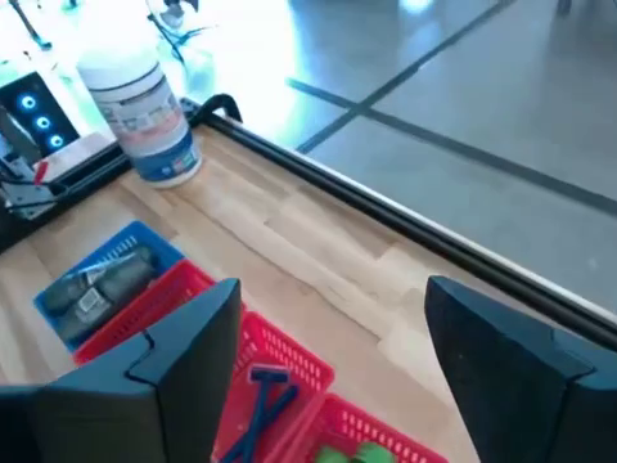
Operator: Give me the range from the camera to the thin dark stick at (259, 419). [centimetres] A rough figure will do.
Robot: It's roughly 39 centimetres from the lens.
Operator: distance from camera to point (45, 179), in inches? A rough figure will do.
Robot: The depth is 27 inches.
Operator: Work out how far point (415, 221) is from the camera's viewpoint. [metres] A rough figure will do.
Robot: About 0.53 metres.
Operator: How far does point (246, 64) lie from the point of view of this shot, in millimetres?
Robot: Its depth is about 2811 millimetres.
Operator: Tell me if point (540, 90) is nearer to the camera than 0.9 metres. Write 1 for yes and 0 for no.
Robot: 0
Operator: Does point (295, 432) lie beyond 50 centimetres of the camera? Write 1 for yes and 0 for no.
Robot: 0
